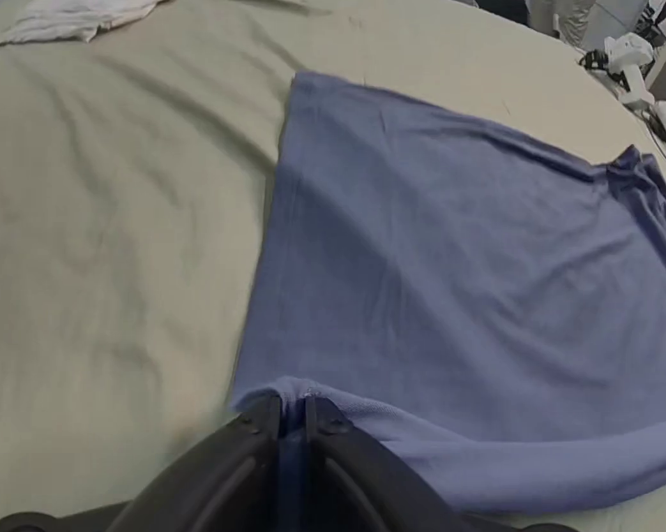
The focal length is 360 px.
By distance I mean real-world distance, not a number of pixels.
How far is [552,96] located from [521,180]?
321 millimetres

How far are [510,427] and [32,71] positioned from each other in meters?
0.620

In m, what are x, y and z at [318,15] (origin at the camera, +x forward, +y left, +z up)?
(0.483, 0.015, 0.396)

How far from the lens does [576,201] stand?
35.5cm

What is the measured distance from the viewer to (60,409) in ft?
0.522

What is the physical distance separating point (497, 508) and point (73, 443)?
0.770 feet

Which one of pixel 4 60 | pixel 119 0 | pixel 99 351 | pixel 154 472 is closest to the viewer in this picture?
pixel 154 472

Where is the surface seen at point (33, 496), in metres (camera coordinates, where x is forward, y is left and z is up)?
(0.128, 0.164, -0.136)

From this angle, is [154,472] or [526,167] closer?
[154,472]

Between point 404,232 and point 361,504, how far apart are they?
224mm

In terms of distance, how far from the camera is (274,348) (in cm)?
20.8

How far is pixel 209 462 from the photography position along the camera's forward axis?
72mm

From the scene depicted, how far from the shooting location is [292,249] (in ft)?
0.802

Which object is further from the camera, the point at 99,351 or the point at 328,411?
the point at 99,351

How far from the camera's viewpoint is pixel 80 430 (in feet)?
0.516

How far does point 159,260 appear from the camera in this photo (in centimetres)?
22.1

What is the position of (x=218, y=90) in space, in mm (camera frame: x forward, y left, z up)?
(325, 113, 178)

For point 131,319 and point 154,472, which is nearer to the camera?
point 154,472

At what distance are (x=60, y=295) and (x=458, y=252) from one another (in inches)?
11.42

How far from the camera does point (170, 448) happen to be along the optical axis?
6.57 inches

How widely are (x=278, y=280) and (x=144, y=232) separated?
101 mm

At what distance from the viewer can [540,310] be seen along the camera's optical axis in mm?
264

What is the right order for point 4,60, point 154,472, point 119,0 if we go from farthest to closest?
point 119,0
point 4,60
point 154,472
